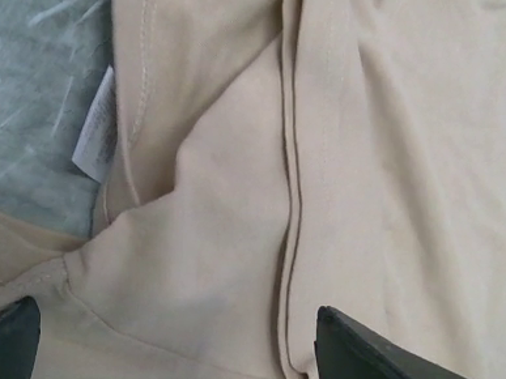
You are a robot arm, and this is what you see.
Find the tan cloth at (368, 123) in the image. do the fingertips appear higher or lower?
lower

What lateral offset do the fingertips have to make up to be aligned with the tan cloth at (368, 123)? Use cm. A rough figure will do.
right 8 centimeters

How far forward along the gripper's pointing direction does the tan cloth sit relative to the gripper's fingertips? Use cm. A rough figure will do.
11 centimeters

